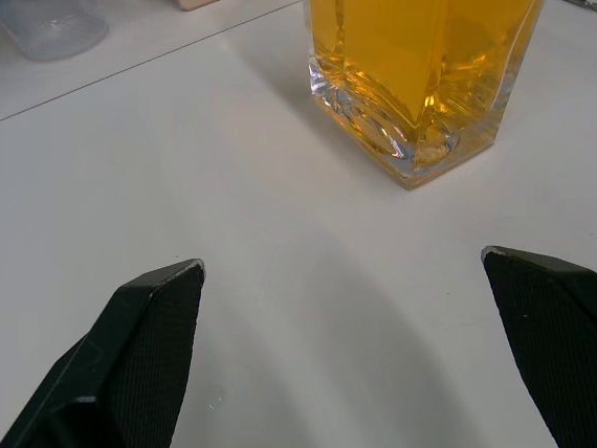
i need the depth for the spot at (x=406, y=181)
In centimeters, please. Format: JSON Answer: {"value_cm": 18.3}
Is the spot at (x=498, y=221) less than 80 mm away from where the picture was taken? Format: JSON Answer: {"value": false}
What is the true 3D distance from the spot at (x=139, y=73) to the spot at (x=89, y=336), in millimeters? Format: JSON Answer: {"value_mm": 244}
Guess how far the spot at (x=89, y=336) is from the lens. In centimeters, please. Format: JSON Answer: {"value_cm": 6.5}
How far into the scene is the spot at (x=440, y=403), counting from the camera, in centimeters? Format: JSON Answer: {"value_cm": 12.4}
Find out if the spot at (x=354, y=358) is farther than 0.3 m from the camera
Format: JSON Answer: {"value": false}
